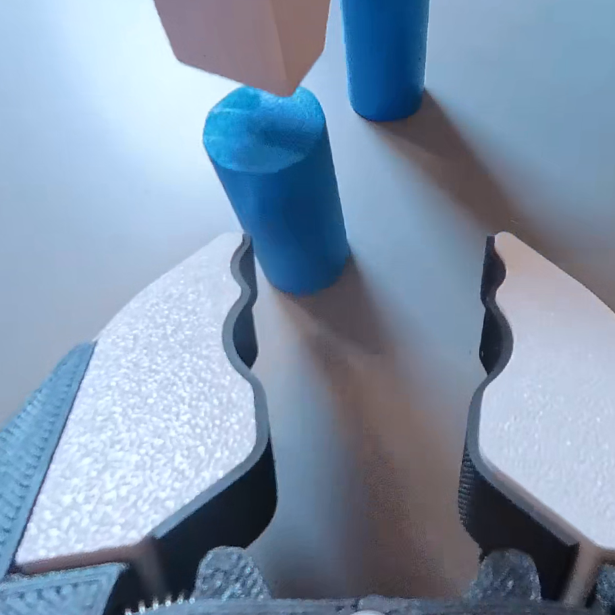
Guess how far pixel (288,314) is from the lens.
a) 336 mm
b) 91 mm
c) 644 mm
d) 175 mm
d
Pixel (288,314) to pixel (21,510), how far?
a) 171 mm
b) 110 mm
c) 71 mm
b
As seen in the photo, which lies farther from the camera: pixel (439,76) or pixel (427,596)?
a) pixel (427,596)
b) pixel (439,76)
b
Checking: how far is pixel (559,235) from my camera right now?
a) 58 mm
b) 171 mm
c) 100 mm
b
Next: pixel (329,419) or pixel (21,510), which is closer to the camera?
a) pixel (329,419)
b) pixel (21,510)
b
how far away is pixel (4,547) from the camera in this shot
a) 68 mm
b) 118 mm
a
